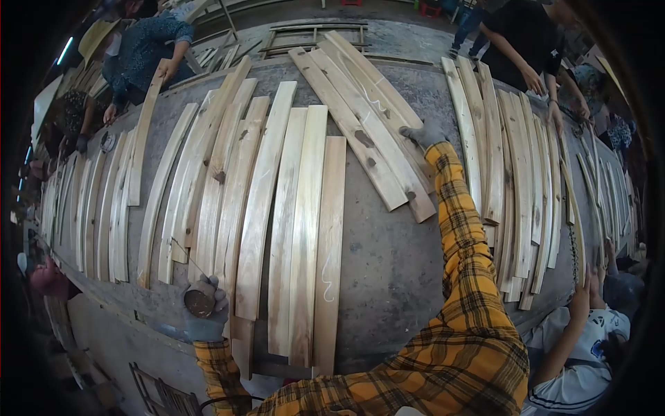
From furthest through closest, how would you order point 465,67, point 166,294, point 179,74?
1. point 179,74
2. point 465,67
3. point 166,294

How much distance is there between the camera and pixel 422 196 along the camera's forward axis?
45.7 centimetres

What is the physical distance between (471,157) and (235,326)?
2.349 feet

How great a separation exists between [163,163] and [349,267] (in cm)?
60.3

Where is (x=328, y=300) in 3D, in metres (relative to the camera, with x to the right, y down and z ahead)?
(-0.012, 0.186, 0.409)

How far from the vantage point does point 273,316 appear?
40.1 centimetres

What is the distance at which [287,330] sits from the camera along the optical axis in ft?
1.29

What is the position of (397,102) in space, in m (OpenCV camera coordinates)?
(0.166, -0.285, 0.499)

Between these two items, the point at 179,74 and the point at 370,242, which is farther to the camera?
the point at 179,74

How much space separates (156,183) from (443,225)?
29.30 inches

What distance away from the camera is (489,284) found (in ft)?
0.76

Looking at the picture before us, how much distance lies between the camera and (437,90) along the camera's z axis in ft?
1.77

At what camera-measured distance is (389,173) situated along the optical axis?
0.47 metres

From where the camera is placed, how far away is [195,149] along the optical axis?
1.584 feet

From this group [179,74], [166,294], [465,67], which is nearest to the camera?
[166,294]

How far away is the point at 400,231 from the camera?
0.46m

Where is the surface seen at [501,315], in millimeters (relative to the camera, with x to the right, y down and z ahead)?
(201, 128, 173)

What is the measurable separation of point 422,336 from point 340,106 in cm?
53.8

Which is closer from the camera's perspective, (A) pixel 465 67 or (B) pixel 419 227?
(B) pixel 419 227

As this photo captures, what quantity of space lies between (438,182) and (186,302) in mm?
518

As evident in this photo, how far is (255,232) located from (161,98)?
0.78m

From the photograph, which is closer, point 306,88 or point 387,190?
point 387,190

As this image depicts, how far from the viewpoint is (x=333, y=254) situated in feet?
1.42
